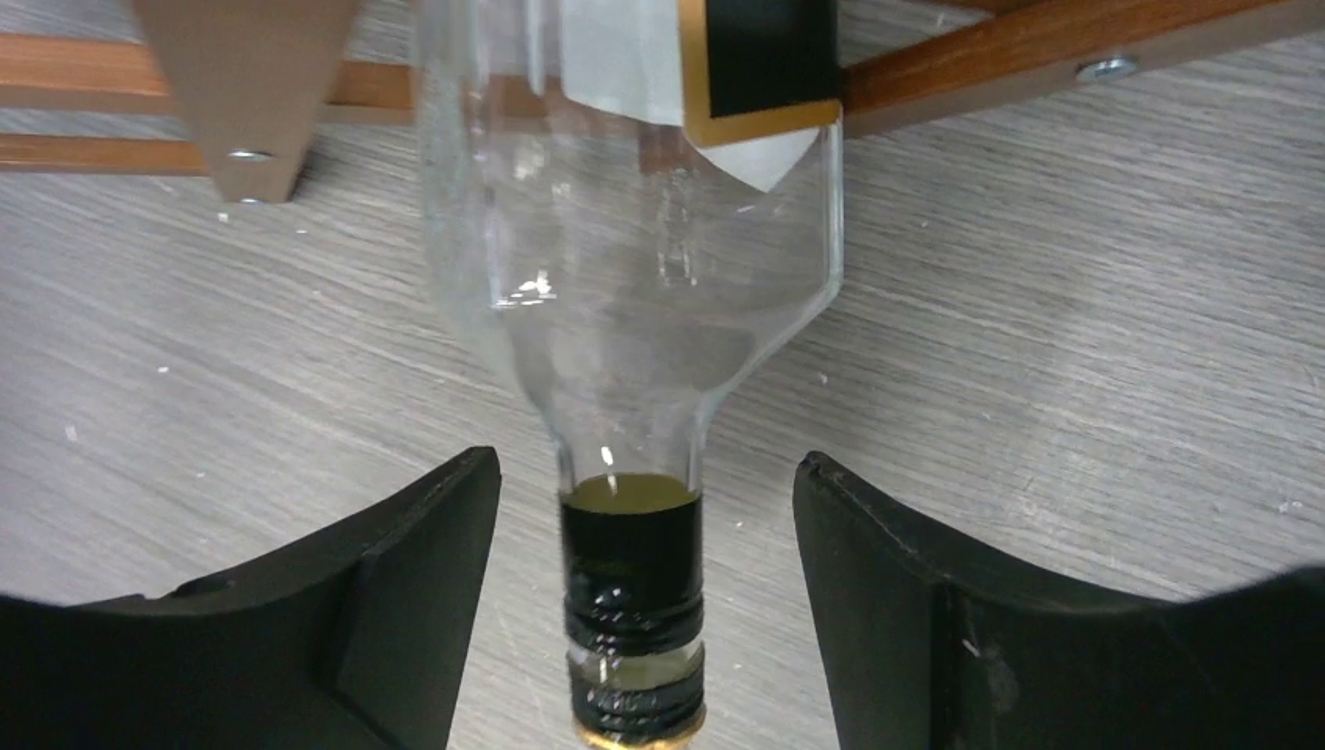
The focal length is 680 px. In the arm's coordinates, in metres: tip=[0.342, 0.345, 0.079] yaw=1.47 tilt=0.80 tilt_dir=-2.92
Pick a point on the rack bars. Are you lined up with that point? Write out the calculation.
Rack bars: pixel (1016, 55)
Where the gripper would land, going straight down: (640, 465)
Offset right in the picture ≈ 0.065 m
Offset up in the picture ≈ 0.071 m
Picture right, in the arm's axes = (cos(yaw), sin(yaw)) = (cos(1.47), sin(1.47)) = (0.101, 0.995)
Picture up, in the arm's axes = (-sin(yaw), cos(yaw)) = (-0.995, 0.101)
Move = offset right × picture right + offset up × picture up = 0.065 × (0.101, 0.995) + 0.071 × (-0.995, 0.101) = (-0.064, 0.072) m
New position = tip + move = (0.342, 0.345) + (-0.064, 0.072) = (0.278, 0.417) m
Distance to move = √((-0.064)² + 0.072²) = 0.096 m
Lined up (within 0.02 m)? 0.096 ≥ 0.02, so no
